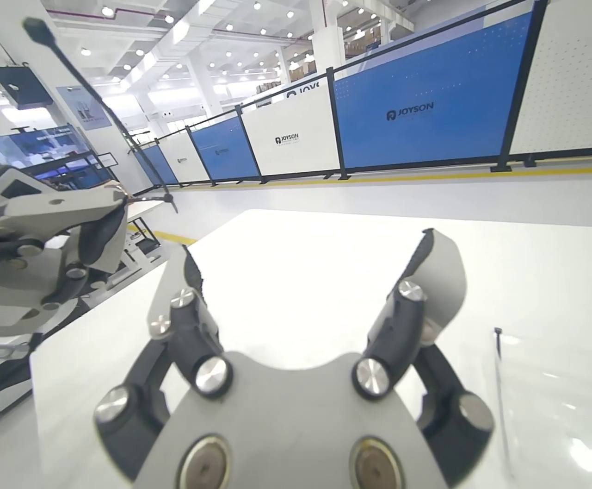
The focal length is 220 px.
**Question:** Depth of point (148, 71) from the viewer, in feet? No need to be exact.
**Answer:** 16

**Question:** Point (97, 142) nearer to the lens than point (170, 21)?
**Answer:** Yep

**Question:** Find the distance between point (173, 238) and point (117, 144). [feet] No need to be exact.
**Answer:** 11

